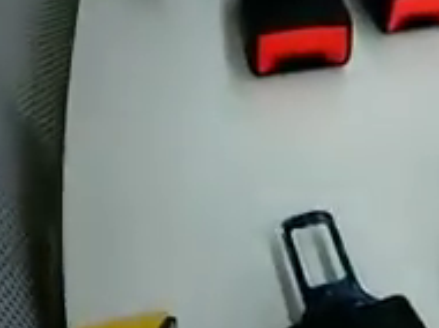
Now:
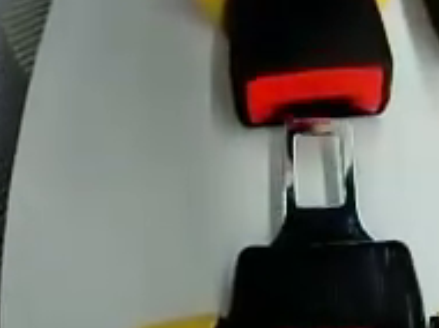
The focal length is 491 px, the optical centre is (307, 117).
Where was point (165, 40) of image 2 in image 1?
[178, 30]
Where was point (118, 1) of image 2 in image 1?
[136, 5]
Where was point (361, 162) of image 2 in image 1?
[328, 99]
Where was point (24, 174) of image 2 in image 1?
[79, 126]
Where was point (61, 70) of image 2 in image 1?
[98, 54]
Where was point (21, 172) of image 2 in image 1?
[76, 125]
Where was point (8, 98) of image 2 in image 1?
[49, 80]
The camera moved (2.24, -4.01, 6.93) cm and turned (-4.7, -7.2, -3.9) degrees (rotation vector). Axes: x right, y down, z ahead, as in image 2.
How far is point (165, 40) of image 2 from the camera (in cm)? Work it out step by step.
Match in image 1: (178, 30)
Lens distortion: too large to triangulate
Depth ≈ 18.4 cm
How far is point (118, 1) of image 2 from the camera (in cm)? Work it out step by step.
Match in image 1: (136, 5)
Lens distortion: too large to triangulate
Depth ≈ 19.5 cm
